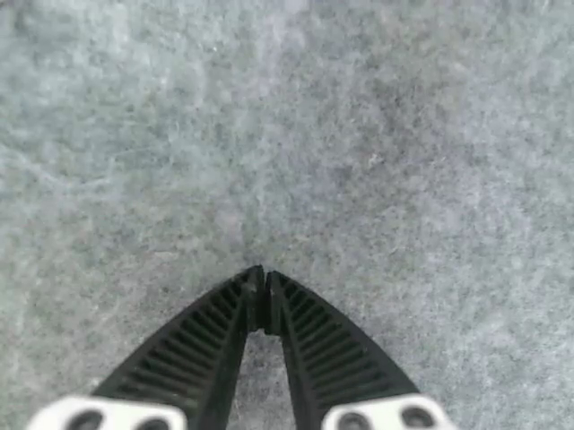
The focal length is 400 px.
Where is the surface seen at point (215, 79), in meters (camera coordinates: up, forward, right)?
(0.039, 0.116, -0.023)

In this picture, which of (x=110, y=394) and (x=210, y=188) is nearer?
(x=110, y=394)

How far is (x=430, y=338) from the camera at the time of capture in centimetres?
13.7

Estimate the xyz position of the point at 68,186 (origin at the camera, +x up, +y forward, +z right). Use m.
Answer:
(0.008, 0.110, -0.061)

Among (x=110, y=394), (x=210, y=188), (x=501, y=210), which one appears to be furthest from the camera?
(x=501, y=210)

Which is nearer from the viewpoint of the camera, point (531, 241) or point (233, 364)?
point (233, 364)

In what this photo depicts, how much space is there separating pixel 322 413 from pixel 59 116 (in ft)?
0.323

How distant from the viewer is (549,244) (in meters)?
0.145

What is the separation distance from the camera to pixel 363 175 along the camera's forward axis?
12.8cm

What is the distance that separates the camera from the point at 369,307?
0.132 metres

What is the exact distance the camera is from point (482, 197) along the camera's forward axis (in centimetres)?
13.8

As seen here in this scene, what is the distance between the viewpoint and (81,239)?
11.2 centimetres

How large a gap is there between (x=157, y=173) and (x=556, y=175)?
135 millimetres

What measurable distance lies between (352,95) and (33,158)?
0.300 ft

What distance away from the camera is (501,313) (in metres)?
0.143

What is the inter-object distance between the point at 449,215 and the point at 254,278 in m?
0.070

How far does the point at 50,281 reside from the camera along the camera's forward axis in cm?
11.1

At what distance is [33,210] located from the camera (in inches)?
4.27

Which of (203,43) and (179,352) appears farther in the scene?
(203,43)

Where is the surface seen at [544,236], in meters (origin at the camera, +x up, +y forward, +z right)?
(-0.007, 0.145, 0.089)

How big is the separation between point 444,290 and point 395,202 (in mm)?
35

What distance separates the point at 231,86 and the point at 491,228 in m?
0.098

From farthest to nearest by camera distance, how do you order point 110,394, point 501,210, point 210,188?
point 501,210 → point 210,188 → point 110,394
